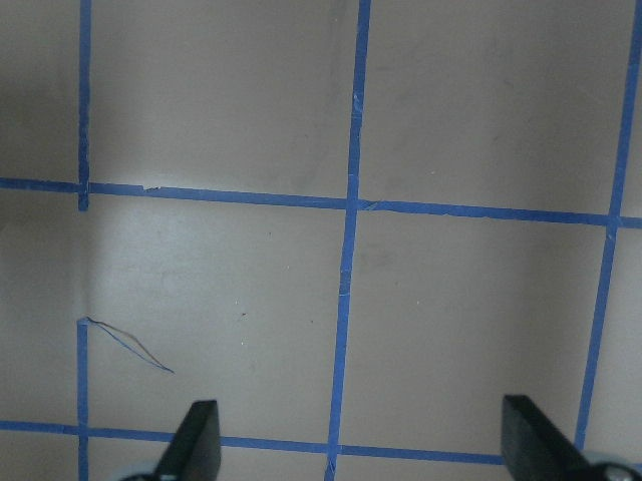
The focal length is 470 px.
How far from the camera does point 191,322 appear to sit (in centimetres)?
44.1

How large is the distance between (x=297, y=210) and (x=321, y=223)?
2.5 cm

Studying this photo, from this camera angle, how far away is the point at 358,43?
1.331 ft

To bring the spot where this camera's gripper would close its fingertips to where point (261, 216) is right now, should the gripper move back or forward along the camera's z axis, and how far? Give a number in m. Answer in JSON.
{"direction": "forward", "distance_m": 0.267}

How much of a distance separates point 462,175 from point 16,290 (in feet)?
1.410

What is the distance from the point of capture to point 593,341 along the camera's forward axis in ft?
1.435

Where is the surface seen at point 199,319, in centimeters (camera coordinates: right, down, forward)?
(-11.7, 7.4, 44.1)

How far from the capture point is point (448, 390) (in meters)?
0.446

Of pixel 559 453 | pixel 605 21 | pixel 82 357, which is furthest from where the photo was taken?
pixel 82 357

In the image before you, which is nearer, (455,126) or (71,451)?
(455,126)

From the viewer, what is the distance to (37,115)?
419mm

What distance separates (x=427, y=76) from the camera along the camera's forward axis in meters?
0.409

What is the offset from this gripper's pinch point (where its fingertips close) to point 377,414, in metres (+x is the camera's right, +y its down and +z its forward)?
(0.041, 0.110, 0.290)

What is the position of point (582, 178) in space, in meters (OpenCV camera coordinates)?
(0.233, -0.055, 0.418)

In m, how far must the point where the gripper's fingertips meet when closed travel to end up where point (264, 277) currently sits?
0.283

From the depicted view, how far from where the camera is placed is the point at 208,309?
440mm

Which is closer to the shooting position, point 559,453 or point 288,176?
point 559,453

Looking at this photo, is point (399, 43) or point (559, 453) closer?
point (559, 453)

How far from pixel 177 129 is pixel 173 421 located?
27.9cm

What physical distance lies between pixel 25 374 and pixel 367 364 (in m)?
0.332

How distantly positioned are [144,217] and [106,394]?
0.178 metres

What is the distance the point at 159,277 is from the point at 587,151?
15.93 inches

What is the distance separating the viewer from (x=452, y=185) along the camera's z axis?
0.421 metres

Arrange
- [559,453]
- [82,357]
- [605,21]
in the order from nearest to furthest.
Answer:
[559,453] → [605,21] → [82,357]

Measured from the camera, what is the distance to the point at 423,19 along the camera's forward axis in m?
0.402

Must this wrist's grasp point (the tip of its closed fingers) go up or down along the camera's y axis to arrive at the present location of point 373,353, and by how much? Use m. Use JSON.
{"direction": "down", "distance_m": 0.049}

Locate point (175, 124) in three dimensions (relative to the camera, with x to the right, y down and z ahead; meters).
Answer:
(-0.132, -0.104, 0.418)
